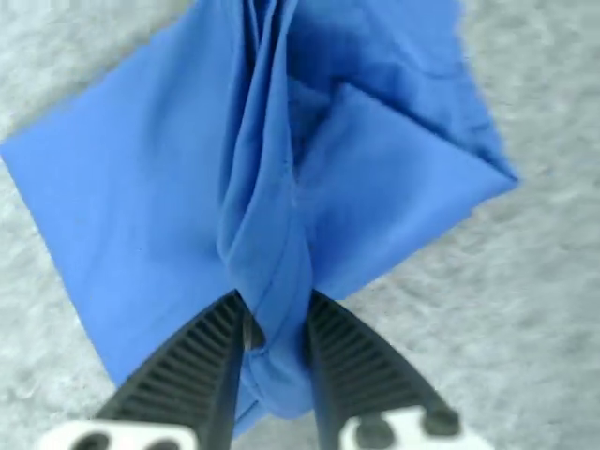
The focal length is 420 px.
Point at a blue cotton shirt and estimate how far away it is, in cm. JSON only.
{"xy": [384, 187], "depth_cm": 16.6}
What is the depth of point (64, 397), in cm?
21.4
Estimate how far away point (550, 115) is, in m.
0.18
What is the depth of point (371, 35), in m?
0.16
